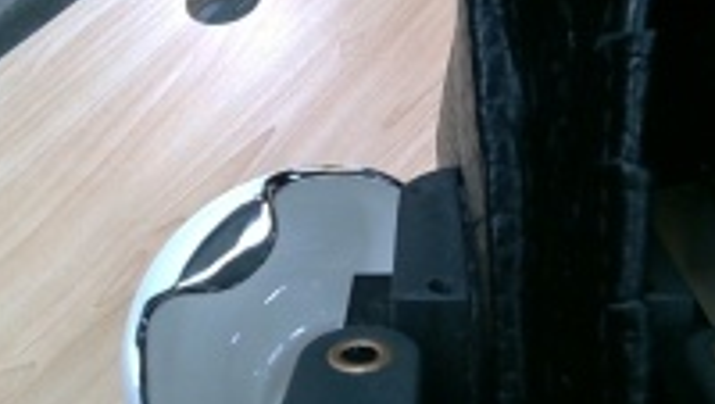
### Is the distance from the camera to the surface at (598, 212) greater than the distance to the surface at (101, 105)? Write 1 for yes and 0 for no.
0

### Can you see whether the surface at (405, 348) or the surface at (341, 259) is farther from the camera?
the surface at (341, 259)

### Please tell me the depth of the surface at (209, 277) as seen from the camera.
about 261 mm

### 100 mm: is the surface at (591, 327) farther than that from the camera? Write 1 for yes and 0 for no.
0

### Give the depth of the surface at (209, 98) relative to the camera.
about 460 mm

